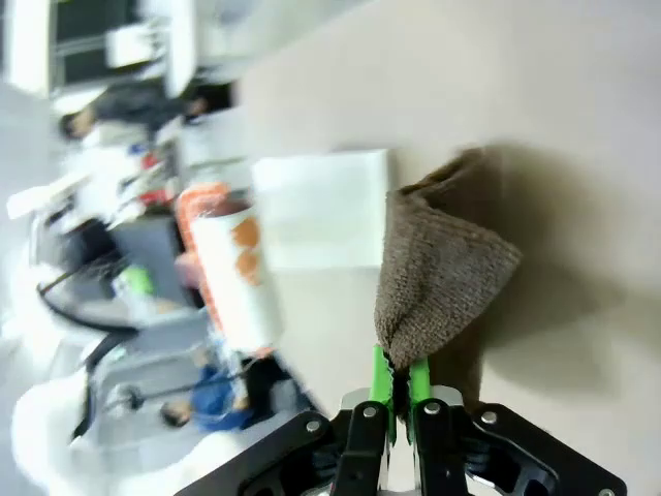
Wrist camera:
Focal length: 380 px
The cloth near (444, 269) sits 5 inches from the camera.
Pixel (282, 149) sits 21 inches from the camera.
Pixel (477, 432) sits 3 inches from the camera.
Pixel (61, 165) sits 148 inches from the camera.
